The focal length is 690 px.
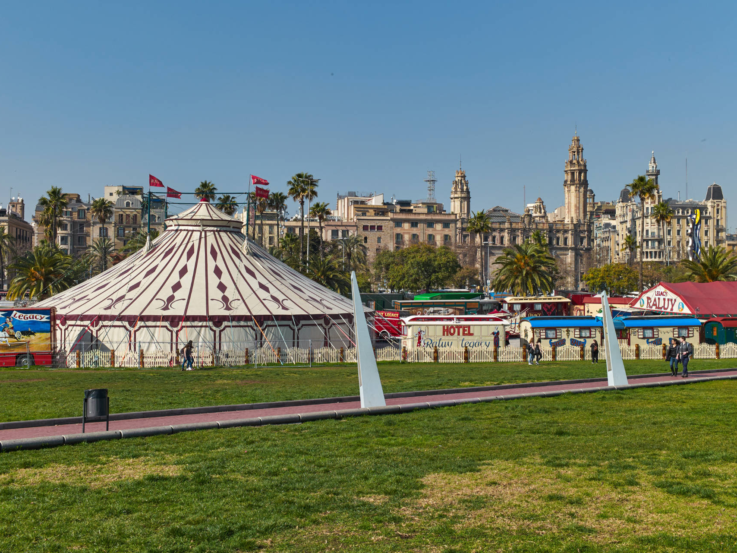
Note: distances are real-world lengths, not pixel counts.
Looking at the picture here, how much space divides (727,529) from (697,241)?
199ft

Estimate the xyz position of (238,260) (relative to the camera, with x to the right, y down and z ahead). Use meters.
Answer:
(-7.34, -0.87, 39.05)

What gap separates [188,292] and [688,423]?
25764 millimetres

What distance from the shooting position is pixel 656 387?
23.9 m

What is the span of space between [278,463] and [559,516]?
17.2 feet

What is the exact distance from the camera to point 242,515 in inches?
388

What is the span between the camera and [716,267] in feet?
197

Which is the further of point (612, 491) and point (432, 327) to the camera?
point (432, 327)

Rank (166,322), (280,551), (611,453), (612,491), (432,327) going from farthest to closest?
(432,327) > (166,322) > (611,453) > (612,491) > (280,551)

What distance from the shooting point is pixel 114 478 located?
11582 millimetres

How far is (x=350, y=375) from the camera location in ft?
94.3

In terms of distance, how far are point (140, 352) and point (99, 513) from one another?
24365 millimetres

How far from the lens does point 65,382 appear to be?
25.1m

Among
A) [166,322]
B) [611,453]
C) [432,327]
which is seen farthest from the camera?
[432,327]

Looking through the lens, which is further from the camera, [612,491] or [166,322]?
[166,322]

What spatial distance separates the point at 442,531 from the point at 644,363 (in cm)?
2781

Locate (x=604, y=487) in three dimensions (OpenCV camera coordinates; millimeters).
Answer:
(3851, 3440, 11313)

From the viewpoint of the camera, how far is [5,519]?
372 inches

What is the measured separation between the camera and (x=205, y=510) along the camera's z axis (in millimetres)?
9993

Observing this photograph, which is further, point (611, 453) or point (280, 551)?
point (611, 453)

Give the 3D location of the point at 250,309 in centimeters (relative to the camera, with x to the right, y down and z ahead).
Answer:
(-604, 168, 3521)

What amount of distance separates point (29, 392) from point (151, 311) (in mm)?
12992

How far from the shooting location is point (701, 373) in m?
28.8
